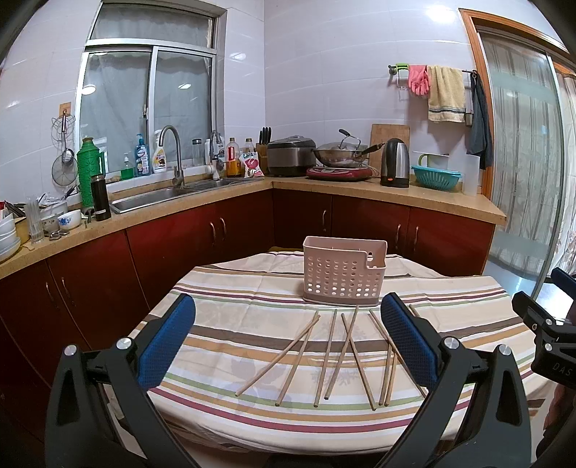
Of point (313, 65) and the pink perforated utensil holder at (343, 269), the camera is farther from point (313, 65).
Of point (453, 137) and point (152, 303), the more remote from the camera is point (453, 137).
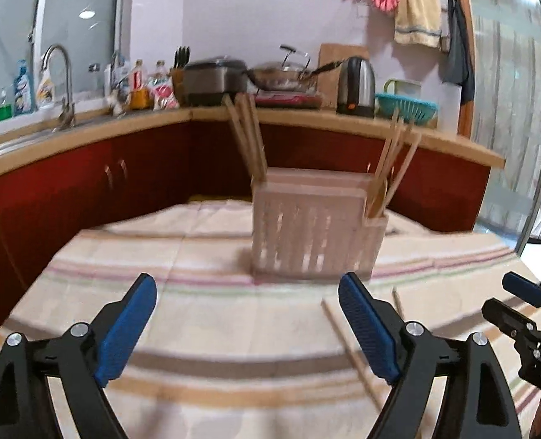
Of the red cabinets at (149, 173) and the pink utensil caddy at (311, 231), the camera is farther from the red cabinets.
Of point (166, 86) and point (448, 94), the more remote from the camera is point (166, 86).
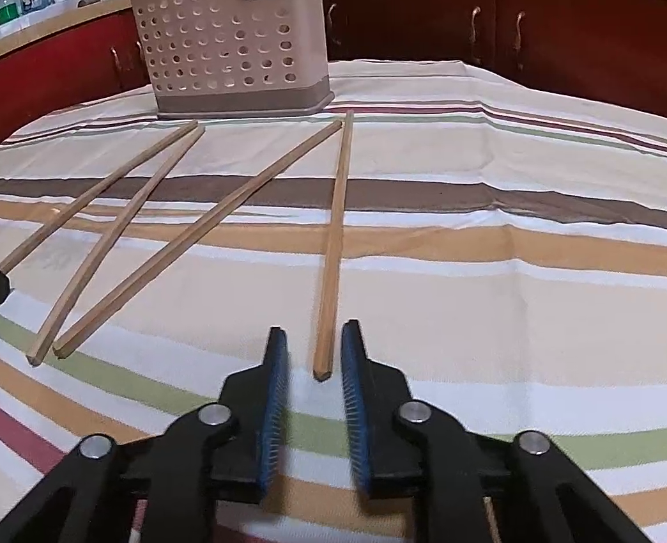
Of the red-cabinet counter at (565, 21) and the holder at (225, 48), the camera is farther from the red-cabinet counter.
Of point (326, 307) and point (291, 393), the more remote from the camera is point (326, 307).
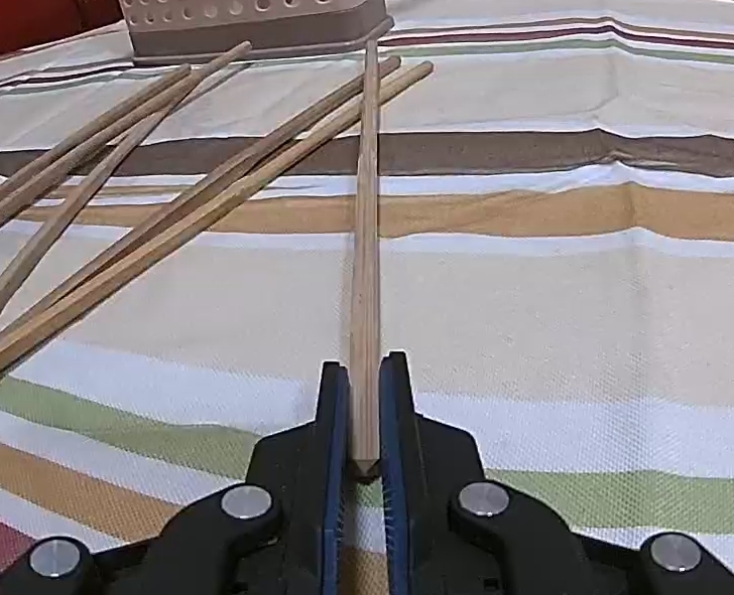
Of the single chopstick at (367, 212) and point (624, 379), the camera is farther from the single chopstick at (367, 212).
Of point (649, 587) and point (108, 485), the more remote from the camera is point (108, 485).
